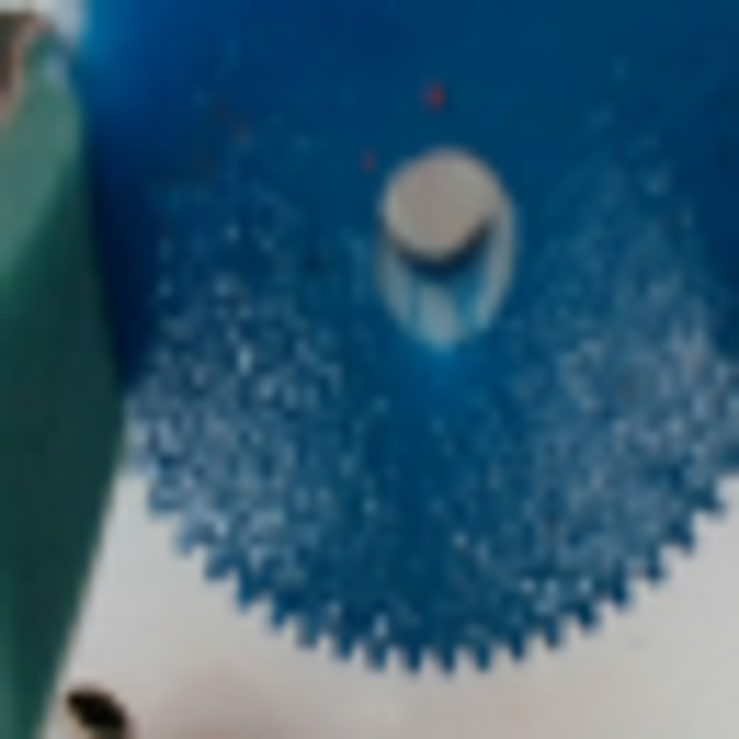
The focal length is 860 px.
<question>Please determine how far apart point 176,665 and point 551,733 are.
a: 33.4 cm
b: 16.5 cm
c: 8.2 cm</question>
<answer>b</answer>
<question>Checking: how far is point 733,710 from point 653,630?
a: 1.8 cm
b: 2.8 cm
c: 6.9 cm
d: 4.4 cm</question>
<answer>c</answer>
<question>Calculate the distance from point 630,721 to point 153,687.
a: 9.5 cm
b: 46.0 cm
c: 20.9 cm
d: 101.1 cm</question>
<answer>c</answer>
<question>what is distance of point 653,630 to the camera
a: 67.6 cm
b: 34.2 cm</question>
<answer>b</answer>
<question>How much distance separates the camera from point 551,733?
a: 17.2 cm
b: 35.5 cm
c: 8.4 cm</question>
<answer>b</answer>
